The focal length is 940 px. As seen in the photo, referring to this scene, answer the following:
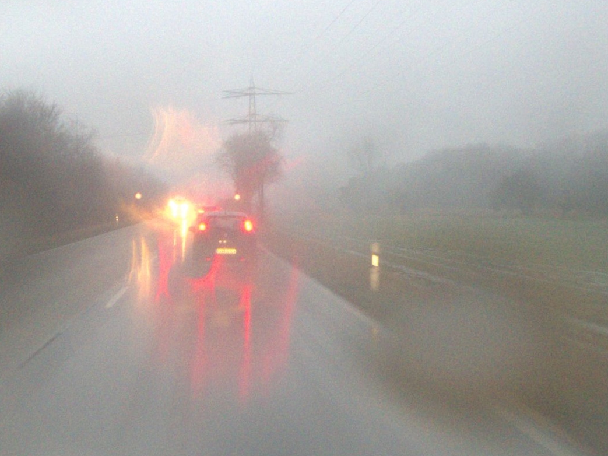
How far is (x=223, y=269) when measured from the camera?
22.5 meters

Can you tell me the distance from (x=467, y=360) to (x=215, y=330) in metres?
13.2

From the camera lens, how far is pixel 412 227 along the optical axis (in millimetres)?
17747

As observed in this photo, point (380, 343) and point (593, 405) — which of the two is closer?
point (593, 405)

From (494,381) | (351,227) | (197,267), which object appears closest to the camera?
(494,381)

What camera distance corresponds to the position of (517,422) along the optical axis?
7304 mm

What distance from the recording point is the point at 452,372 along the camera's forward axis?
30.6ft

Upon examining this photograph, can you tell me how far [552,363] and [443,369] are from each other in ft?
3.51

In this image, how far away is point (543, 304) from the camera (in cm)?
2731

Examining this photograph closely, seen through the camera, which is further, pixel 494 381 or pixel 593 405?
pixel 494 381

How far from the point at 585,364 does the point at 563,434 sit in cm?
246

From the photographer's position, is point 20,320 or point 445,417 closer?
point 445,417

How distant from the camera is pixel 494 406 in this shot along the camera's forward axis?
7.76 m

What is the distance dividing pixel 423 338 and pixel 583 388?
411cm

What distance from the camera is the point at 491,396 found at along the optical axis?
810cm

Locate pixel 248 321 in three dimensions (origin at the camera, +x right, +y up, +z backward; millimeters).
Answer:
(-1355, -2121, -22620)

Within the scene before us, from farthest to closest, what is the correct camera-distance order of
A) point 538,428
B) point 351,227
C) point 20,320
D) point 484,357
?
1. point 351,227
2. point 20,320
3. point 484,357
4. point 538,428

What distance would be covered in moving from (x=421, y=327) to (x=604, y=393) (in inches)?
186

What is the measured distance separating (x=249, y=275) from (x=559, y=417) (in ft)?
51.3

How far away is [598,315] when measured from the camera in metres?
24.4

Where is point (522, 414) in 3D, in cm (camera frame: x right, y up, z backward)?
(167, -136, -744)

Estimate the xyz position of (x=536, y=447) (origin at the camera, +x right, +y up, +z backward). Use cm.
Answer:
(150, -136, -628)

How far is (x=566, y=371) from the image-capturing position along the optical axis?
8.73 meters
